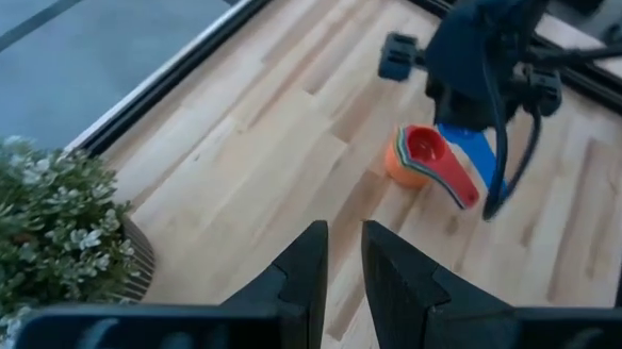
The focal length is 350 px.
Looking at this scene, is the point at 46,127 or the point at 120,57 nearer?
the point at 46,127

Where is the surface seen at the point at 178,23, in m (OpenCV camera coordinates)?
(-0.650, -0.739, 1.699)

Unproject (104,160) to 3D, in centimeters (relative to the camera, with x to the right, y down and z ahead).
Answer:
(-28.4, -2.0, 47.8)

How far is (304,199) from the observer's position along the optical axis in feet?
1.622

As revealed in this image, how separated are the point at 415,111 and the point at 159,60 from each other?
139.6cm

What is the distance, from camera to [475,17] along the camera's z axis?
0.741ft

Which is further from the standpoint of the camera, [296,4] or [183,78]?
[296,4]

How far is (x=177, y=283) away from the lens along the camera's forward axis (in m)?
0.425

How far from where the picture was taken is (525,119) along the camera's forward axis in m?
0.613

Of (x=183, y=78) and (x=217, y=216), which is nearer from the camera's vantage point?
(x=217, y=216)

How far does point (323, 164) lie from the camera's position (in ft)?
1.713

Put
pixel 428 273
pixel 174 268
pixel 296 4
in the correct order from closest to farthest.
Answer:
pixel 428 273 < pixel 174 268 < pixel 296 4

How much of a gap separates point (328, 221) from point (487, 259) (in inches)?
9.32

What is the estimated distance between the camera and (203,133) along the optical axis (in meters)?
0.517

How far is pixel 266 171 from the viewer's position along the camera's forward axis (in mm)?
505

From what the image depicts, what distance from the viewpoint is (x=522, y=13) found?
0.215m

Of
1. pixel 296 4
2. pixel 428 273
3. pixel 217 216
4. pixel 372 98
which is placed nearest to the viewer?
pixel 428 273

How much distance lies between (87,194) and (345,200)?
1.054 feet

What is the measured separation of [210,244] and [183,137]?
0.543 feet

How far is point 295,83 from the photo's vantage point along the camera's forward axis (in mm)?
580

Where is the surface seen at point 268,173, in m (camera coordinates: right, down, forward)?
(-0.061, -0.001, 0.503)

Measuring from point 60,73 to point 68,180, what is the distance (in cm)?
157.6

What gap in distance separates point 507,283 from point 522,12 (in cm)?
39.5
